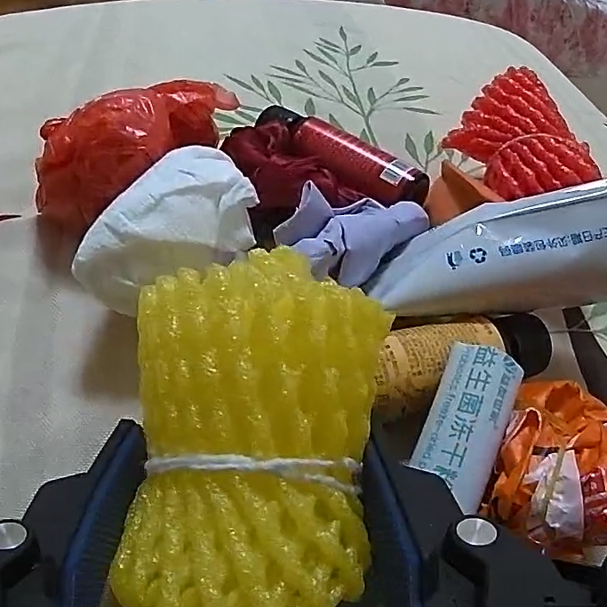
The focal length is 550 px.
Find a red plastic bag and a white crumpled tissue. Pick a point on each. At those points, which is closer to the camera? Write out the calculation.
Red plastic bag: at (123, 143), depth ≈ 15.6 cm
White crumpled tissue: at (171, 227), depth ≈ 13.3 cm
Comparison: 13.3 < 15.6
Answer: white crumpled tissue
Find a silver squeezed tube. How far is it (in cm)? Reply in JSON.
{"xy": [523, 259], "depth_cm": 13.6}
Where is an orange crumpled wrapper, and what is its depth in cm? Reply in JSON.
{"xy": [567, 472], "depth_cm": 9.5}
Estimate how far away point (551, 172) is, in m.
0.162
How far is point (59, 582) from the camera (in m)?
0.069
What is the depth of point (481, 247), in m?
0.140
